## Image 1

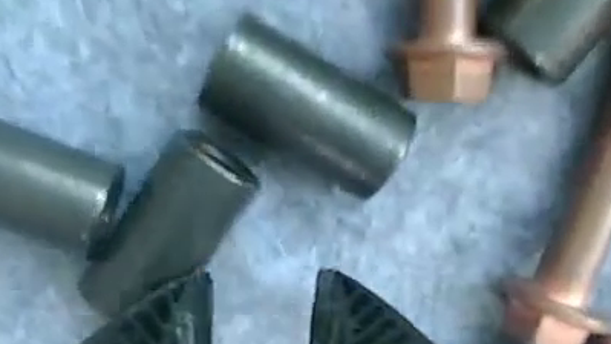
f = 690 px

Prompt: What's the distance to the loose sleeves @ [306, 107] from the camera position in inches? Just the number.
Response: 4.5

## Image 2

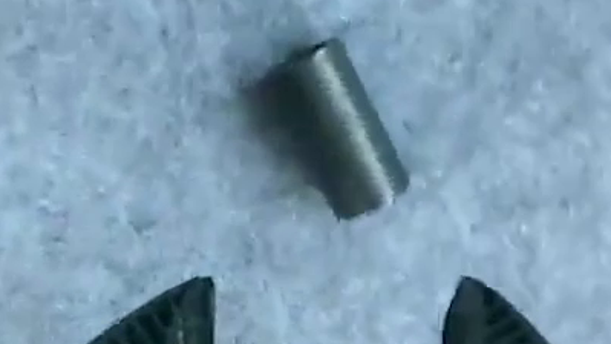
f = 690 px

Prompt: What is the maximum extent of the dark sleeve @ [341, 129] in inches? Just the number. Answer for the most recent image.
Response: 1.5

